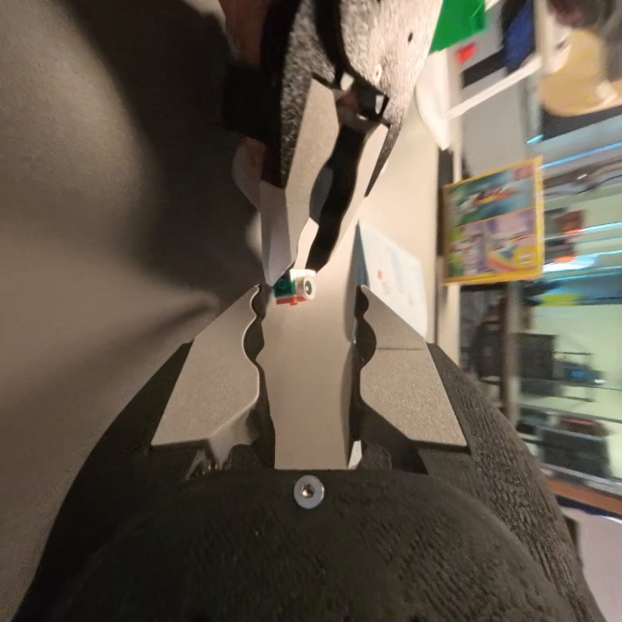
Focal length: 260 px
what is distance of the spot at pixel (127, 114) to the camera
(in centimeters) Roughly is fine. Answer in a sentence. From where the picture was taken, the spot at pixel (127, 114) is about 12 cm away.
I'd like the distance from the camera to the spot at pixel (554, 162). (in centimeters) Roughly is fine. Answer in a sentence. The spot at pixel (554, 162) sits 387 cm from the camera.
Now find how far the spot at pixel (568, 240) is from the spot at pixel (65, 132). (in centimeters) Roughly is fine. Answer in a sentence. The Euclidean distance from the spot at pixel (65, 132) to the spot at pixel (568, 240) measures 687 cm.
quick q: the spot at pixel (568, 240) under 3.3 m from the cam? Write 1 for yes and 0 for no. 0
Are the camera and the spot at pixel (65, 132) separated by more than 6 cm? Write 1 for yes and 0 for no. 1
